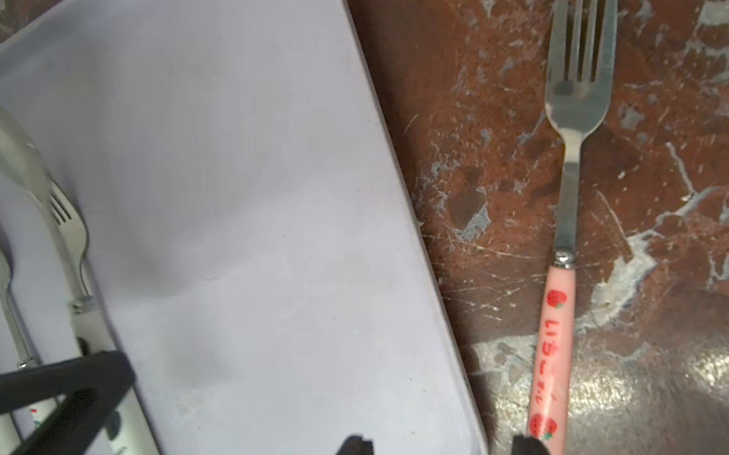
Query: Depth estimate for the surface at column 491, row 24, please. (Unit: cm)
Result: Depth: 15.7 cm.
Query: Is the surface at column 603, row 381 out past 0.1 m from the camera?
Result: yes
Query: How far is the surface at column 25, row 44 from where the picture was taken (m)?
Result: 0.259 m, roughly.
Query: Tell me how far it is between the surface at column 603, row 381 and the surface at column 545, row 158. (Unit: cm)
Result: The distance is about 8.9 cm.
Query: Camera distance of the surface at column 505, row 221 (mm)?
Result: It's 167 mm away.
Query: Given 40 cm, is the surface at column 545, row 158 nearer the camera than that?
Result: yes
